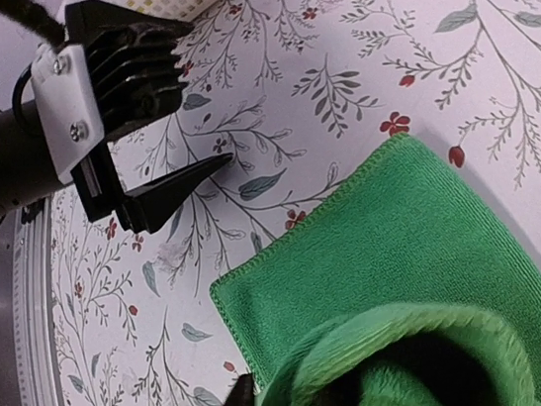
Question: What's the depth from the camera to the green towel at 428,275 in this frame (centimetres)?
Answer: Approximately 14.1 cm

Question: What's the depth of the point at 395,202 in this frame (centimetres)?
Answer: Approximately 15.4 cm

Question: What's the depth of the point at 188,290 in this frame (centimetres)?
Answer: Approximately 21.9 cm

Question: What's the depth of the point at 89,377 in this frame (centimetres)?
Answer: Approximately 25.2 cm

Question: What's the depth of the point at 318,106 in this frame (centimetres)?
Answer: Approximately 20.8 cm

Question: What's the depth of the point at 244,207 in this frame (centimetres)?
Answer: Approximately 21.4 cm

